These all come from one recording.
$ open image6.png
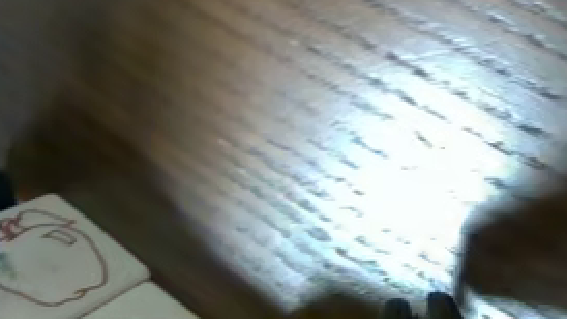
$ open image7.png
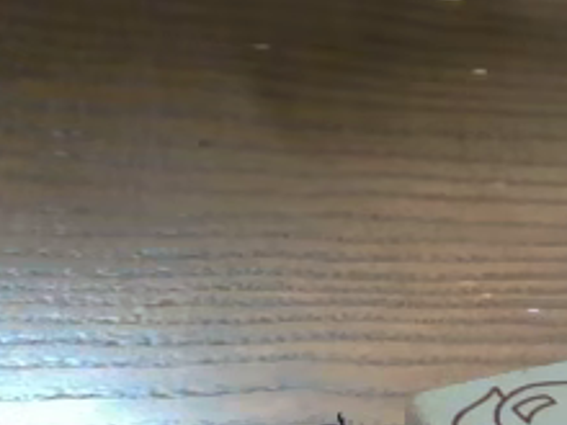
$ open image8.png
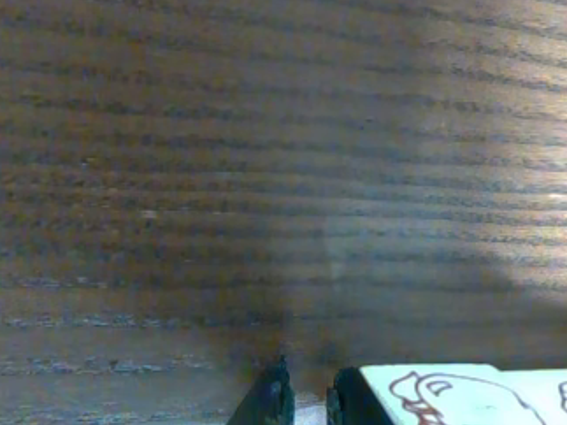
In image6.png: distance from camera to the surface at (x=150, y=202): 136mm.
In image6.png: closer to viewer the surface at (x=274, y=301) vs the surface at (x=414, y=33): The surface at (x=414, y=33).
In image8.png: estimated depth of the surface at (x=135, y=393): 92mm.
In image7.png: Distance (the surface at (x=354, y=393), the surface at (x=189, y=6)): 90mm.
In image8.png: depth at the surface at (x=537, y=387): 102mm.
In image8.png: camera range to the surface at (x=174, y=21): 79mm.
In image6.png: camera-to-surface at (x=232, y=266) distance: 128mm.
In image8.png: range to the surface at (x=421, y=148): 94mm.
